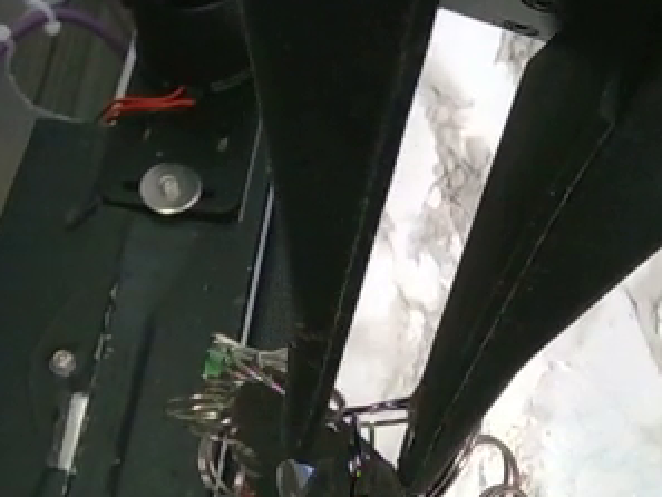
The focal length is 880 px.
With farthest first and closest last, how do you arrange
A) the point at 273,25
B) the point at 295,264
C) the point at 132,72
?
the point at 132,72 → the point at 295,264 → the point at 273,25

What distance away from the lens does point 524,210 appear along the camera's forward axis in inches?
4.25

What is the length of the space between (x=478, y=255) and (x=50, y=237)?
343mm

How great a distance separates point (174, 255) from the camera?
1.409ft

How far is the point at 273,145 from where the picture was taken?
0.102m

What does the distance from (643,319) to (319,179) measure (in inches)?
13.55

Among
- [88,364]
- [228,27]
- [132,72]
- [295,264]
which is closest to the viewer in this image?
[295,264]

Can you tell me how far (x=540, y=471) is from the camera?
370 millimetres

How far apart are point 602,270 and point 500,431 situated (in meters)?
0.289

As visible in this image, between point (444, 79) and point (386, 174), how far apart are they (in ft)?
1.317

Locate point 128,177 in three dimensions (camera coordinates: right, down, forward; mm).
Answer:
(-99, -34, 448)

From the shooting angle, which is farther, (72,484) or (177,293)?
(177,293)

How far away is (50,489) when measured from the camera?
36.6cm

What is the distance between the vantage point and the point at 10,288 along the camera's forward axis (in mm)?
418

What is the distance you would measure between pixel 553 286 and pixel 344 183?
2.9cm

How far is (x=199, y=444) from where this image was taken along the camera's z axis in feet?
1.228

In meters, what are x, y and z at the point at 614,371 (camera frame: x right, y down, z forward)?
(0.132, 0.057, 0.396)

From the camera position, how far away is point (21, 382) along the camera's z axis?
39.2 centimetres

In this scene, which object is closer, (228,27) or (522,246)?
(522,246)

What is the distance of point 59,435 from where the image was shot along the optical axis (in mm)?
379

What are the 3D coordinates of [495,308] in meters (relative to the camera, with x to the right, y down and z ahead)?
(0.022, 0.008, 0.114)

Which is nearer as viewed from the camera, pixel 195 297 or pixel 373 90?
pixel 373 90

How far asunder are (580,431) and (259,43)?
0.328 metres
